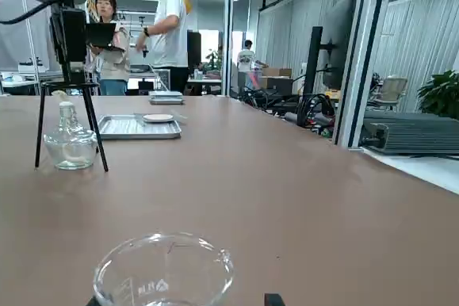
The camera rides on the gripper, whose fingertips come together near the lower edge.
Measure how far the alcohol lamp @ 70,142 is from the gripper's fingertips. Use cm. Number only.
38.0

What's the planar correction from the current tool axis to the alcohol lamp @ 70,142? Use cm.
left by 19.5; up by 9.3

